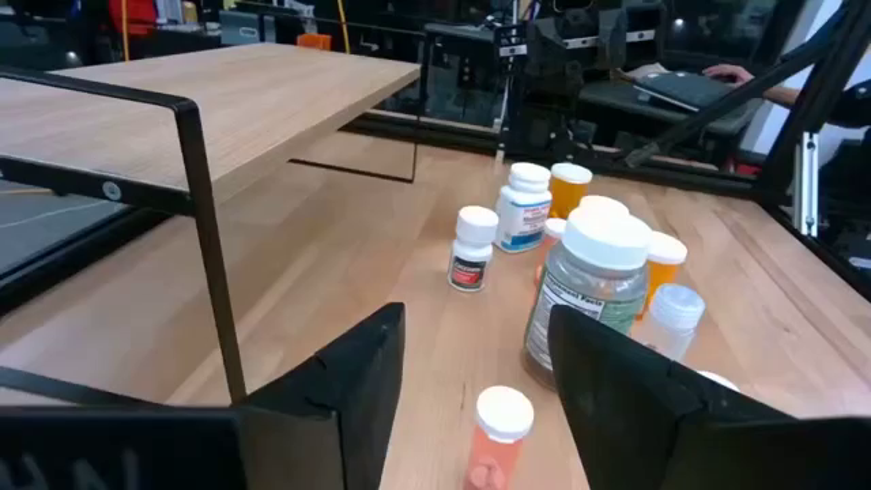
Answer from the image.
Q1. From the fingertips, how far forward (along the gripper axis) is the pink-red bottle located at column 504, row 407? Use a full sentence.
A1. Along the tool axis, the pink-red bottle located at column 504, row 407 sits beyond the tool tip by 2.6 inches.

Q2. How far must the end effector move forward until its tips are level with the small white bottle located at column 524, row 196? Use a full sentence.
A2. Ignoring sideways offset, the small white bottle located at column 524, row 196 is ahead of the fingertips along the gripper's pointing direction by 12.8 inches.

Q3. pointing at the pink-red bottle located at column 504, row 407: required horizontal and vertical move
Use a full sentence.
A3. For the TCP to aim directly at the pink-red bottle located at column 504, row 407, the required in-plane correction is 0.7 inches right and 3.1 inches down.

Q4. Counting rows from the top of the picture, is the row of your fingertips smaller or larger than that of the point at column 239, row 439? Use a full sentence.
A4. The row number is smaller for the fingertips.

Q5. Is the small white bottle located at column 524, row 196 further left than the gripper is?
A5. Nope

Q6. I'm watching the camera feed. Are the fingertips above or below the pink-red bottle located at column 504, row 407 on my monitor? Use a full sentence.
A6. The fingertips appear above the pink-red bottle located at column 504, row 407 in the shot.

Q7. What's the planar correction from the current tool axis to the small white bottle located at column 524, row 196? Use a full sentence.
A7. The alignment correction needed for the small white bottle located at column 524, row 196 in the tool frame is 2.8 inches right and 1.7 inches down.

